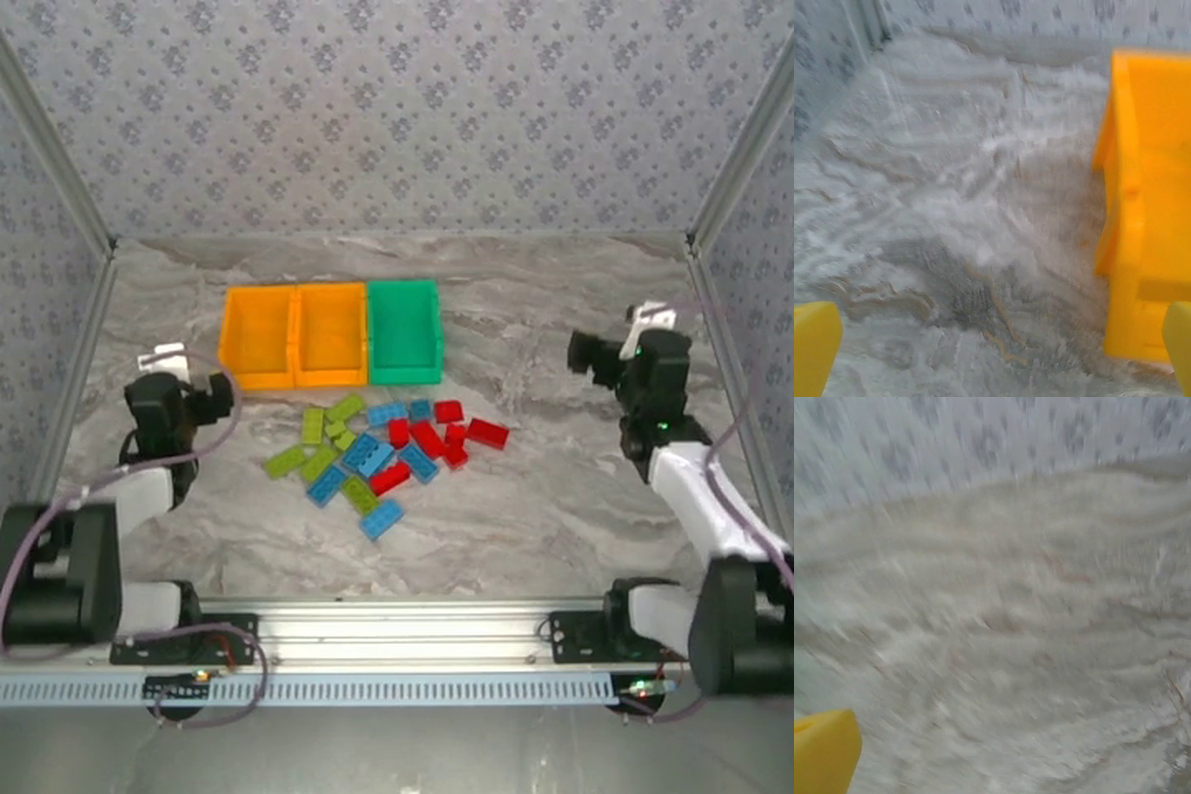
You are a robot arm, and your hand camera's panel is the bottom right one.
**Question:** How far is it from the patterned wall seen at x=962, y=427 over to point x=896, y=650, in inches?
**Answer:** 11.0 in.

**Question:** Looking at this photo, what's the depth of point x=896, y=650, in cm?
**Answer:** 32.1 cm.

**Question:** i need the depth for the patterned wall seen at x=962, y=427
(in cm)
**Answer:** 42.8 cm.

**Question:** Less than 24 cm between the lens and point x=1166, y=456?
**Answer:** No.

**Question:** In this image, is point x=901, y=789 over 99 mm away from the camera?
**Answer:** Yes.

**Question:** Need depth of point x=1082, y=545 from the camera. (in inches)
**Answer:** 14.2 in.

